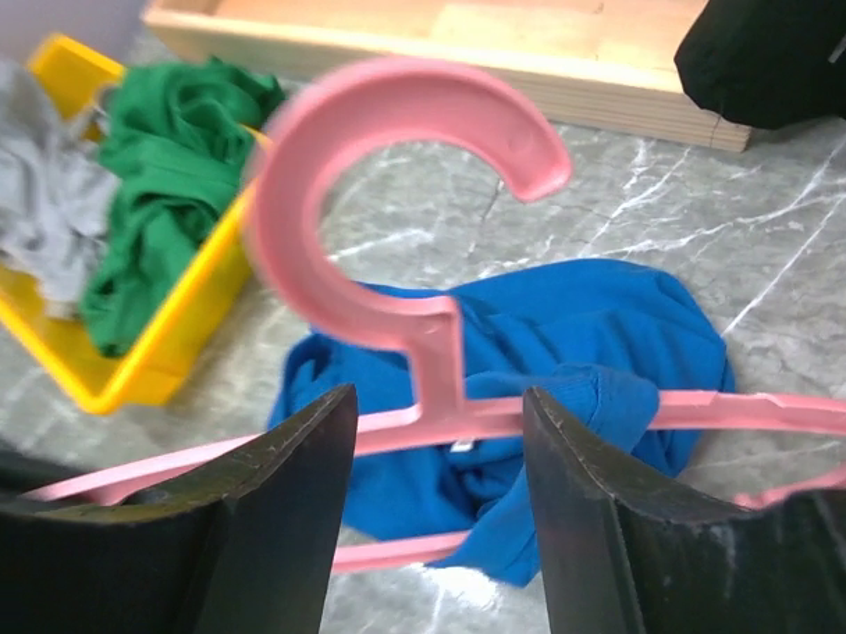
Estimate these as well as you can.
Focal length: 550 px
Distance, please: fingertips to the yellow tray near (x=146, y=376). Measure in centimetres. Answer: About 35.6 centimetres
